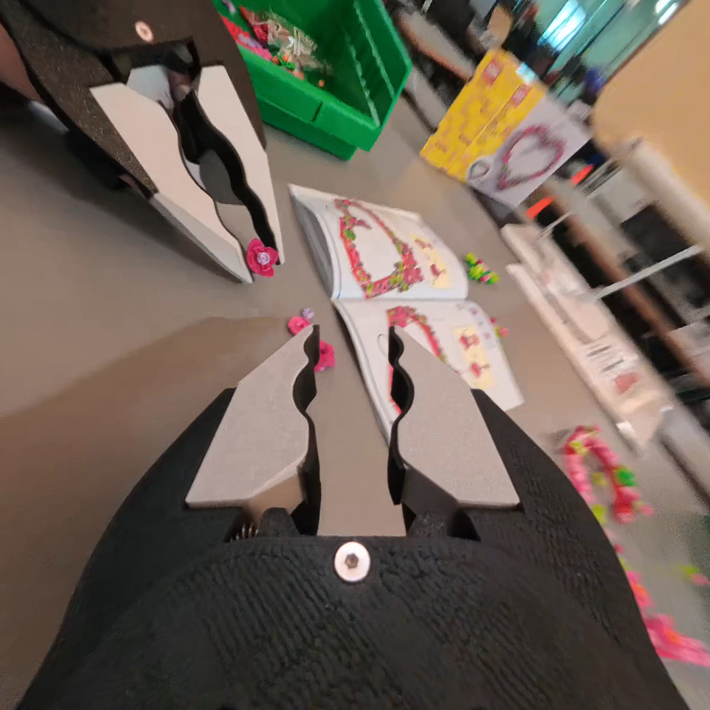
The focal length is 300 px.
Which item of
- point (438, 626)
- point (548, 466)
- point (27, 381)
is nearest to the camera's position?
point (438, 626)

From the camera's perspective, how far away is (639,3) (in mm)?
4086

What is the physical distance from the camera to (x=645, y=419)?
40.2 cm

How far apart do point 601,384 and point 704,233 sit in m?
0.217

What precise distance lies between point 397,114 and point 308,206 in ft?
1.313

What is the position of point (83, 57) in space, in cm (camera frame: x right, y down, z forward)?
(-11.0, -12.0, 12.0)

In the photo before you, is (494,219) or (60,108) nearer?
(60,108)

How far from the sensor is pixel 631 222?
2.110 m

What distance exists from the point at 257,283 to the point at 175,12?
0.129 m

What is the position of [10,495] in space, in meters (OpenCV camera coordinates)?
(-0.127, 0.052, 0.110)

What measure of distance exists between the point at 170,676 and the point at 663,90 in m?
0.607

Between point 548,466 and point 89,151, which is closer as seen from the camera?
point 548,466

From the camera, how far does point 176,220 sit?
15.7cm

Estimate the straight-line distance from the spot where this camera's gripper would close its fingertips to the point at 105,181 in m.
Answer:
0.183

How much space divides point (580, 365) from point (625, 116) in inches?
12.26

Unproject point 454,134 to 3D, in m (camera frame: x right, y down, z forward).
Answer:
(0.147, -0.326, 0.439)

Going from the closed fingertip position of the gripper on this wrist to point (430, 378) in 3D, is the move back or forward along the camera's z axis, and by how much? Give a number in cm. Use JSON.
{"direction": "back", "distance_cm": 5.5}

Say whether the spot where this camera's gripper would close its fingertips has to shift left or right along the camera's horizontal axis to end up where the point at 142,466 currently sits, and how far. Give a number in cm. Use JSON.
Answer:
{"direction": "left", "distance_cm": 9.4}

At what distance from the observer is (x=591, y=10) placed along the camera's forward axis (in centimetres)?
413.2

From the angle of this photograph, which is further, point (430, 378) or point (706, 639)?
point (706, 639)

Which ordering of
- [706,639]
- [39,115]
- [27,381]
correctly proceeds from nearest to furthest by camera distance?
[27,381] → [39,115] → [706,639]

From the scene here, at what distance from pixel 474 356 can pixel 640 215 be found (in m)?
2.790

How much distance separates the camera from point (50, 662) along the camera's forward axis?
0.043m

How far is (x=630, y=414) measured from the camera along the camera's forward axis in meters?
0.389

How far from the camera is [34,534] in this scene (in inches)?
4.27

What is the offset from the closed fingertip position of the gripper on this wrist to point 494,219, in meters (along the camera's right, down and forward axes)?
(0.234, -0.213, 0.345)

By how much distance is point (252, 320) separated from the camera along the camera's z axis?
191 mm
